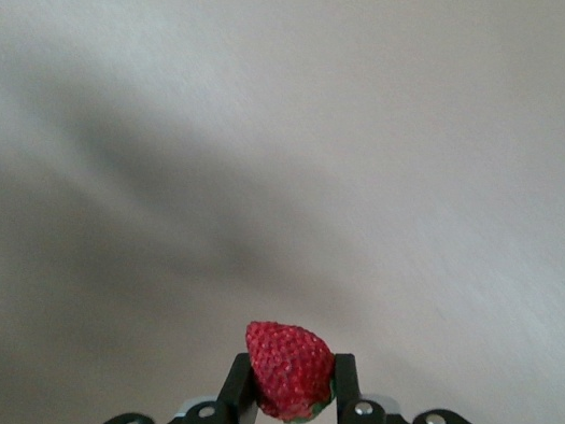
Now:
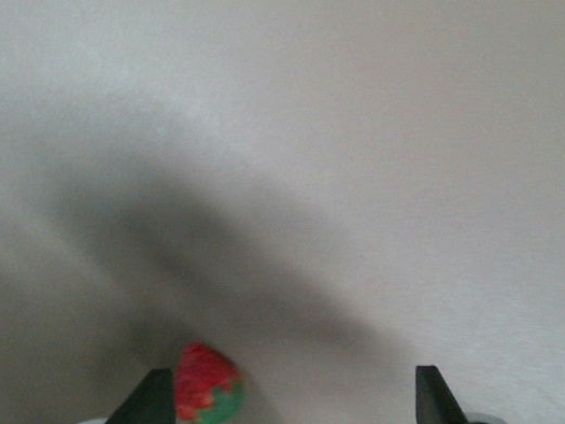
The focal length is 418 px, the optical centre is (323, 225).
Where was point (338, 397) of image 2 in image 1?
[260, 271]
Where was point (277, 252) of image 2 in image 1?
[209, 162]
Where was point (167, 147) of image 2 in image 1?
[119, 82]
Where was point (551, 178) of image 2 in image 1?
[427, 93]
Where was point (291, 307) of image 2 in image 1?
[221, 204]
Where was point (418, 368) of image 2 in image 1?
on the gripper
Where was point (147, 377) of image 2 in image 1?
on the gripper
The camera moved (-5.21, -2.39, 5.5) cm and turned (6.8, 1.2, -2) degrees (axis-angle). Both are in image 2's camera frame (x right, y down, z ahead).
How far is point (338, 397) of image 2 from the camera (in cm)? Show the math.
In image 1: (260, 271)
Lens distortion: small
Corrected for the turn = (260, 271) rotated by (-6.8, -1.2, 2) degrees = (247, 320)
Parallax in x = 247 - 338 = -91 px
Pixels from centre = 247 - 323 = -76 px
Depth = (focal length * move right - pixels from centre * move ahead) / parallax = (418 * (-5.21) - (-76) * 5.5) / (-91) = (-2177.78 - (-418)) / (-91) = -1759.78 / (-91) = 19.3 cm
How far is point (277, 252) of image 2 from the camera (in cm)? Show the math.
In image 1: (209, 162)
Lens distortion: small
Corrected for the turn = (209, 162) rotated by (-6.8, -1.2, 2) degrees = (202, 208)
Parallax in x = 202 - 277 = -75 px
Pixels from centre = 202 - 323 = -121 px
Depth = (focal length * move right - pixels from centre * move ahead) / parallax = (418 * (-5.21) - (-121) * 5.5) / (-75) = (-2177.78 - (-665.5)) / (-75) = -1512.28 / (-75) = 20.2 cm
